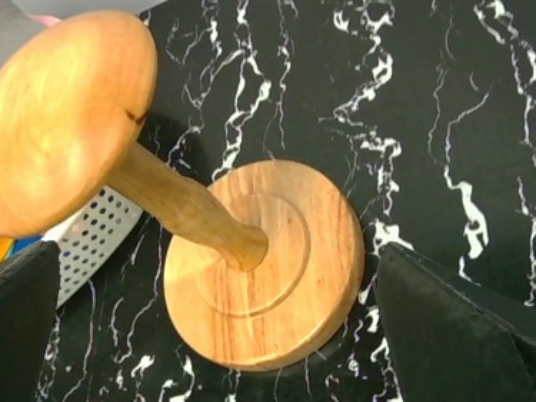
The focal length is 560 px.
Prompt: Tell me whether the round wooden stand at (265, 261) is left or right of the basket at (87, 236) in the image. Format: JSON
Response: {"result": "right"}

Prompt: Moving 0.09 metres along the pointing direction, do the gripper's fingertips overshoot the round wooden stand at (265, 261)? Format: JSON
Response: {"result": false}

